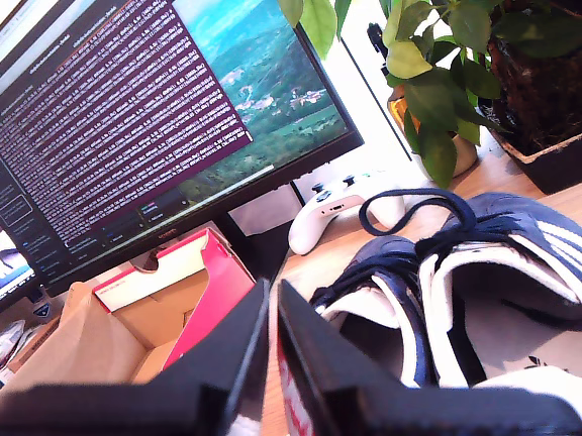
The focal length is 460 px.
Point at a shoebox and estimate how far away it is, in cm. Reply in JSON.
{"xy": [124, 329], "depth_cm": 59.0}
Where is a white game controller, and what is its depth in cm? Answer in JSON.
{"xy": [345, 194], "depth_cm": 56.3}
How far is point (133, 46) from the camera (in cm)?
50.9
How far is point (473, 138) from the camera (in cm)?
51.1
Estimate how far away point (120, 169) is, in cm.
57.5
